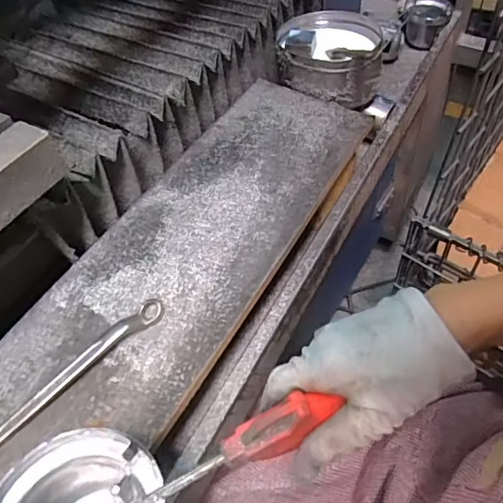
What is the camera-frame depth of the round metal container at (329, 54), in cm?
70.4
